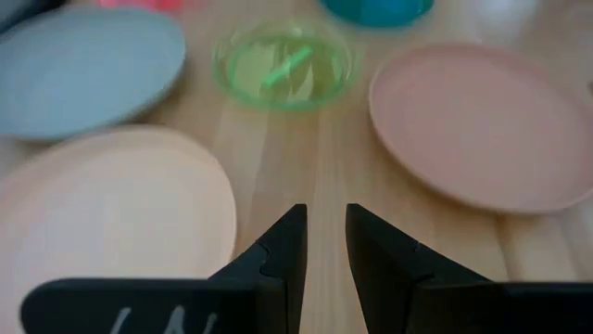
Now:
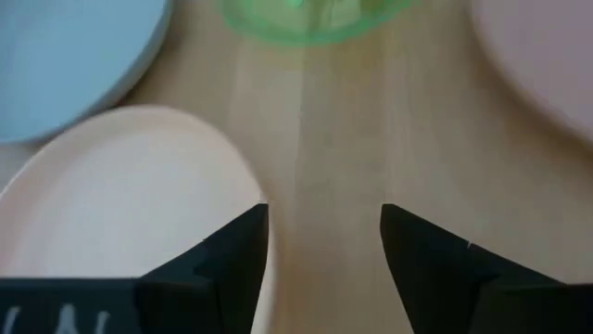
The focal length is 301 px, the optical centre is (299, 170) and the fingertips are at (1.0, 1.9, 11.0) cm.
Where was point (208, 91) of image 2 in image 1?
[199, 130]
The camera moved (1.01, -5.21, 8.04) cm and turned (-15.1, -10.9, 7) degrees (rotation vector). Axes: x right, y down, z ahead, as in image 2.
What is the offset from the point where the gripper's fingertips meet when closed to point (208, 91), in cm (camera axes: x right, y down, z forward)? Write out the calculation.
Same point in image 1: (199, 130)
Lens distortion: small
Corrected for the turn = (199, 130) rotated by (15.1, 10.9, -7) degrees = (246, 58)
Shift in x = 246 − 208 = 38 px
Pixels from centre = 246 − 299 = -53 px
Depth = (focal length × move right − pixels from centre × move ahead) / shift = (301 × 1.01 − (-53) × 8.04) / 38 = (304.01 − (-426.12)) / 38 = 730.13 / 38 = 19.2 cm
Right of the camera = (x − centre x) × depth / focal length = (208 − 299) × 19.2 / 301 = -5.8 cm
Down from the camera = (y − centre y) × depth / focal length = (91 − 170) × 19.2 / 301 = -5.0 cm
From the fingertips = (right, down, depth) − fingertips = (-5.8, -5.0, 19.2) − (1.0, 1.9, 11.0) = (-6.8, -6.9, 8.2) cm
Is that point where the fingertips would close? no
